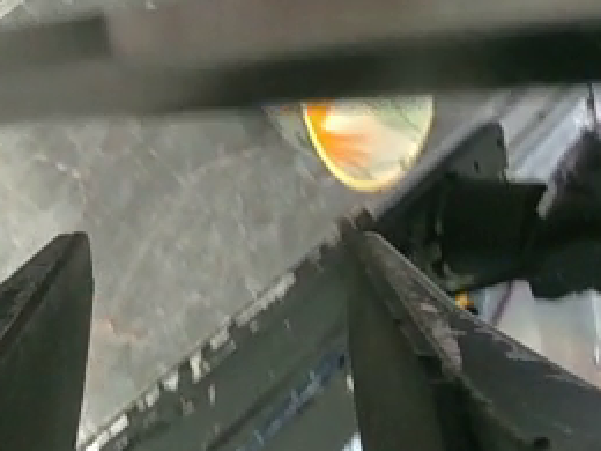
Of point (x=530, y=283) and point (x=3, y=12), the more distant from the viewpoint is point (x=530, y=283).
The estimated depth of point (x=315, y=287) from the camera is 0.48 m.
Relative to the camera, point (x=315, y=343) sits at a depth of 0.48 m.
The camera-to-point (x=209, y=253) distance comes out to 0.41 m.
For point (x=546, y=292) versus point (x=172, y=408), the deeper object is point (x=546, y=292).
